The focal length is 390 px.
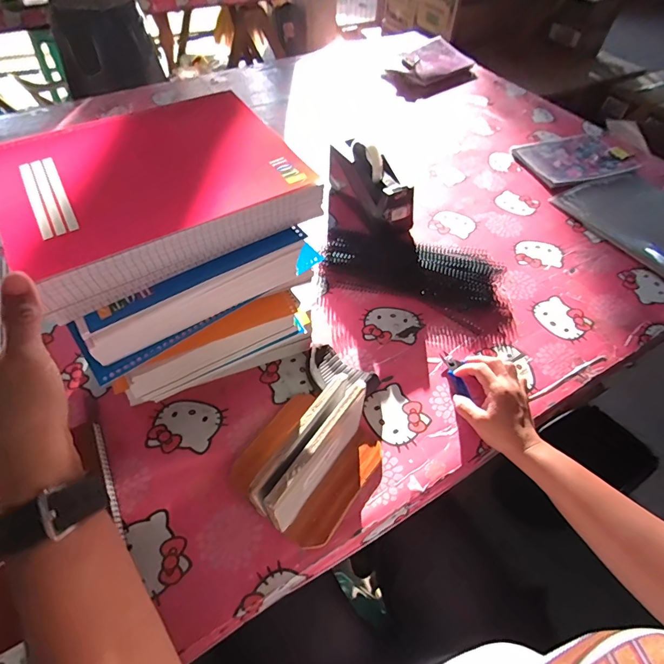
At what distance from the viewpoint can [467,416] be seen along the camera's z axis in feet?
1.597

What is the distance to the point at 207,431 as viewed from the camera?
494 mm

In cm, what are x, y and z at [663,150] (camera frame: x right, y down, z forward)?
(149.4, -82.1, 177.1)

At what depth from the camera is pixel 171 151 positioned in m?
0.379

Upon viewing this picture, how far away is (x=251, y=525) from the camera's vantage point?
1.411 ft

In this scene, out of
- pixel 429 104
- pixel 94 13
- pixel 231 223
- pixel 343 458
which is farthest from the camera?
pixel 94 13

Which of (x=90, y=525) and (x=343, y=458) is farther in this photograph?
(x=343, y=458)

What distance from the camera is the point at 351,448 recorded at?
485 mm

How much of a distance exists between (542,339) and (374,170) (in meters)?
0.390

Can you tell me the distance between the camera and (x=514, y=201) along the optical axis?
2.560ft

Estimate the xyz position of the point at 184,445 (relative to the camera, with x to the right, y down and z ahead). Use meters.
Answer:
(-0.181, 0.140, 0.483)

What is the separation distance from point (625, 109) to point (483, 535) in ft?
7.761

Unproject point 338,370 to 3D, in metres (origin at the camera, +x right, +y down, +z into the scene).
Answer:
(0.009, 0.053, 0.542)

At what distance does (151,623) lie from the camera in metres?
0.250

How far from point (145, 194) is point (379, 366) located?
35.4 centimetres

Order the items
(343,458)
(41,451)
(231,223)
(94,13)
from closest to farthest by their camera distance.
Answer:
(41,451)
(231,223)
(343,458)
(94,13)

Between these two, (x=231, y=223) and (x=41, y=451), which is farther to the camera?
(x=231, y=223)

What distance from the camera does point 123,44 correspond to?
1392 millimetres

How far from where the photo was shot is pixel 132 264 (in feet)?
1.001

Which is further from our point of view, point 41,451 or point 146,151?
point 146,151

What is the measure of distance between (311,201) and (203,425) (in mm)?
312

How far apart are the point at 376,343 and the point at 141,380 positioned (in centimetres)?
31.3

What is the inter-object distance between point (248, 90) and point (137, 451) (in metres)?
1.031
